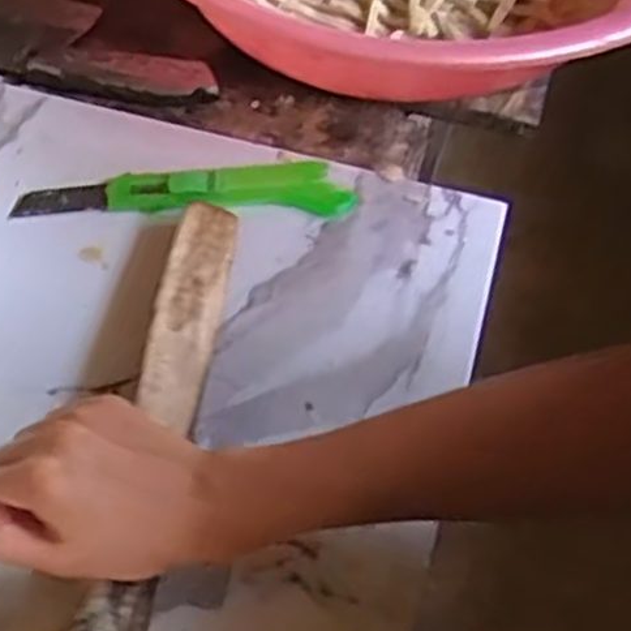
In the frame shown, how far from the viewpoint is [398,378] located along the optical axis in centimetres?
51.3

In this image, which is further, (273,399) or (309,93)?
(309,93)

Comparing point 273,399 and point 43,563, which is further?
point 273,399

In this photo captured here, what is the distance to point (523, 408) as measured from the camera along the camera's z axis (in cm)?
41.6

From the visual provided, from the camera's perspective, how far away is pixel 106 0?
2.073ft

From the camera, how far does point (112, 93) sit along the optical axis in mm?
585

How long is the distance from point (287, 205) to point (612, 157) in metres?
1.197

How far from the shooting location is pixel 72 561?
15.43 inches

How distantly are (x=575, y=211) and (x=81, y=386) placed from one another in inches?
51.97

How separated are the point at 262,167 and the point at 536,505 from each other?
0.252m

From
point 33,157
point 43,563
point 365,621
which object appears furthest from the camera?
point 33,157

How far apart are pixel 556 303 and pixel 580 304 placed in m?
0.058

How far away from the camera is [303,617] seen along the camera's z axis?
0.451 m

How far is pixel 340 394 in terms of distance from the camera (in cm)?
50.8

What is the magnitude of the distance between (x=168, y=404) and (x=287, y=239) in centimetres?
13.2

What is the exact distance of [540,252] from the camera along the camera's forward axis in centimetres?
169.7

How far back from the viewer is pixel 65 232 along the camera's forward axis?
53.6 centimetres

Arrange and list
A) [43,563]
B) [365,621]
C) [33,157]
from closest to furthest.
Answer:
[43,563] < [365,621] < [33,157]

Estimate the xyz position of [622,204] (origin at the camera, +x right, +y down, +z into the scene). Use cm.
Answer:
(51.1, -19.1, 171.6)

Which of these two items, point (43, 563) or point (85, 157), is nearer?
point (43, 563)

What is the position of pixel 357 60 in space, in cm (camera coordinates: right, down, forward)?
(2.0, -13.1, 49.5)

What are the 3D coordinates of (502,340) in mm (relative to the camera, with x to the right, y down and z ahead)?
(315, 43, 1718)

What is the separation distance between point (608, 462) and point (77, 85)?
14.96 inches
